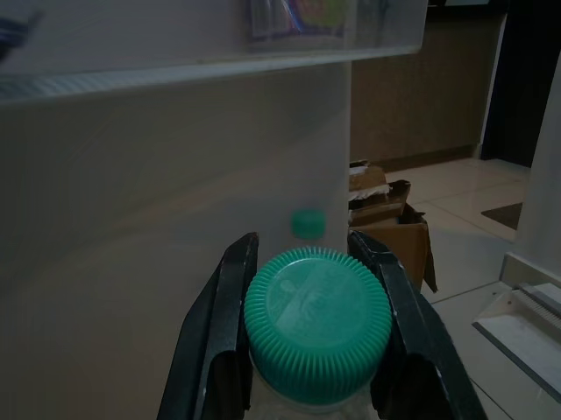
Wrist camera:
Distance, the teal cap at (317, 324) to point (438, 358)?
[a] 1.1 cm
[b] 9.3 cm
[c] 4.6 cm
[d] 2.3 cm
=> [d] 2.3 cm
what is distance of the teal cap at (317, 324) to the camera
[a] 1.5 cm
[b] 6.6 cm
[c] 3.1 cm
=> [b] 6.6 cm
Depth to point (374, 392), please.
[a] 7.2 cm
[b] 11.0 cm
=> [a] 7.2 cm
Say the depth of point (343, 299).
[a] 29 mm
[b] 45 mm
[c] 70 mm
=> [c] 70 mm
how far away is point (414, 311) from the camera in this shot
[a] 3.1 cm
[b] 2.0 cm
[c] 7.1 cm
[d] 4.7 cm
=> [c] 7.1 cm
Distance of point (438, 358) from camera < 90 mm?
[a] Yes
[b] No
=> [a] Yes
